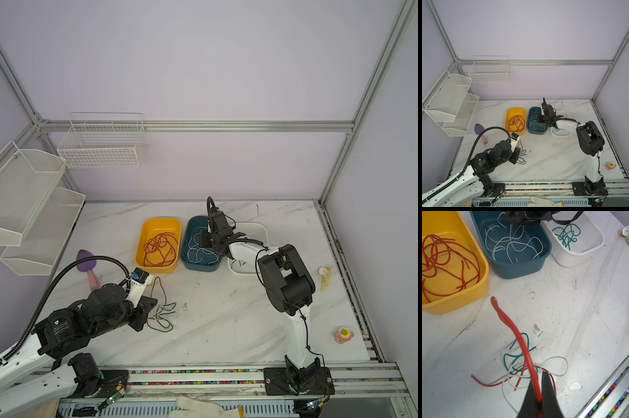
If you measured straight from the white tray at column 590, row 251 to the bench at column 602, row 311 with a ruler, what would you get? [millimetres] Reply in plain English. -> The distance is about 160 millimeters.
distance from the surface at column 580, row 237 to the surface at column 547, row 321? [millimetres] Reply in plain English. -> Somewhere around 320 millimeters.
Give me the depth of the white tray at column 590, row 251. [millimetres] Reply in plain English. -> About 297 millimeters.
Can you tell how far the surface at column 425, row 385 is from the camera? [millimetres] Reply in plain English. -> 239 millimeters or so.
